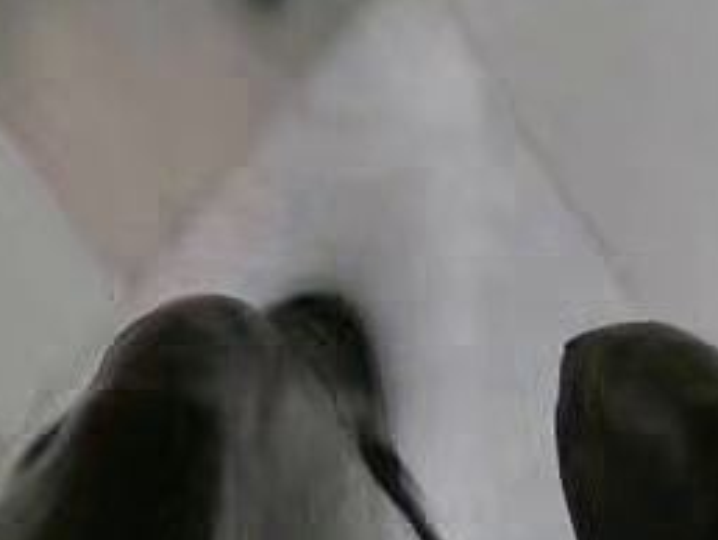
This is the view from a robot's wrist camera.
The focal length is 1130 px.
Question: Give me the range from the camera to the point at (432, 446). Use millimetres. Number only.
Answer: 632

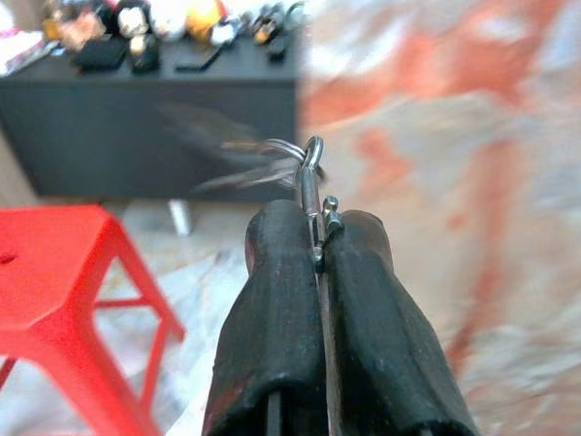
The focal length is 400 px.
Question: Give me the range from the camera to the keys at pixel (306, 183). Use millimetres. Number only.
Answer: 121

